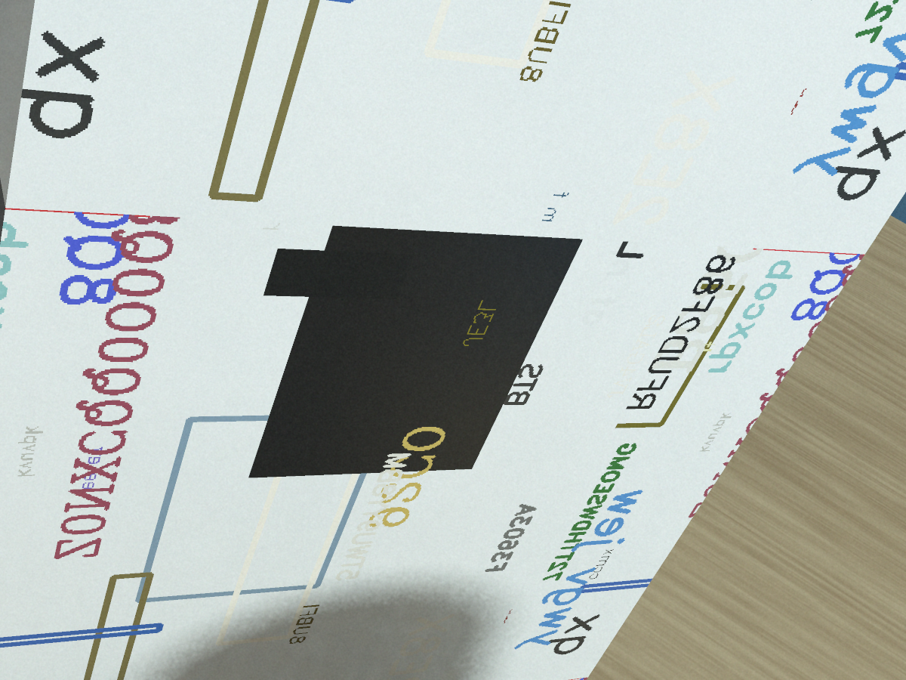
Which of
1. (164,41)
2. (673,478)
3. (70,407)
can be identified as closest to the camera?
(164,41)

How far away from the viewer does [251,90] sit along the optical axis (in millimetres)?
169

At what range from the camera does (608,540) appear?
0.276 meters

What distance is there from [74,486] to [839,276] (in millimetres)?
139

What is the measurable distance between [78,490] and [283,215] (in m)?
0.061

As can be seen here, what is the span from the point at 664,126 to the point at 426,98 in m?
0.040

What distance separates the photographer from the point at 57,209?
0.563 ft

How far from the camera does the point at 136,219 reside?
0.581ft

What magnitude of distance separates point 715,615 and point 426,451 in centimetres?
18.8

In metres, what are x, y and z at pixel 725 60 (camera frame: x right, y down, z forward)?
(0.040, -0.041, 0.193)

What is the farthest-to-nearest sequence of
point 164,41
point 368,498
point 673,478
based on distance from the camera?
point 673,478, point 368,498, point 164,41

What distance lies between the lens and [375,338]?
0.686 ft

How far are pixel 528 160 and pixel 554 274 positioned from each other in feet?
0.084

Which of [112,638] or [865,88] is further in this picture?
[112,638]

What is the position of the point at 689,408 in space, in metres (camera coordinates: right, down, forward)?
(0.046, 0.013, 0.252)

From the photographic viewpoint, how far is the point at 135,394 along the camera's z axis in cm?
20.0

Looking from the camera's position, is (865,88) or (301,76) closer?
(301,76)

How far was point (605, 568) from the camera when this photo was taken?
0.284 metres

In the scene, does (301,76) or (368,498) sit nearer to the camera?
(301,76)

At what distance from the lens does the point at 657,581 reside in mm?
394

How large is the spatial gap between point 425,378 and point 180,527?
50 millimetres

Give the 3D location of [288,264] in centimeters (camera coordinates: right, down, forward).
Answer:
(-2.4, -1.1, 19.2)

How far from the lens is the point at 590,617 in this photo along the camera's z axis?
296 millimetres
